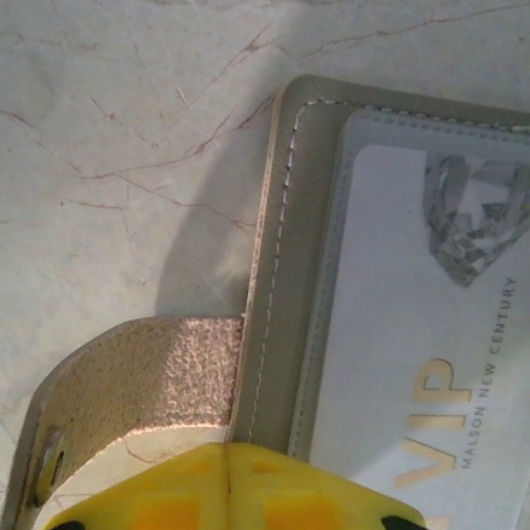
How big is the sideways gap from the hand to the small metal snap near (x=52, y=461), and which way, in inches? left 1.0 inches
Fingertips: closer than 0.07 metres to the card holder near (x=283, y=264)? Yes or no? yes
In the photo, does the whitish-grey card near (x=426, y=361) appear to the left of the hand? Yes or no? no
